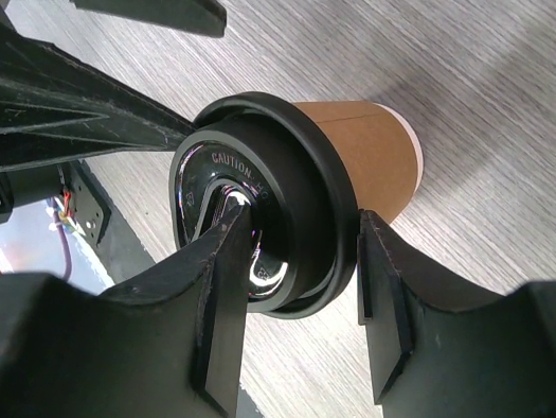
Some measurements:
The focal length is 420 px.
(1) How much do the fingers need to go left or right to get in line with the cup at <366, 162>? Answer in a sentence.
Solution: It's 22 mm to the right.
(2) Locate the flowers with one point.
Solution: I can't tell, because I don't see any flowers.
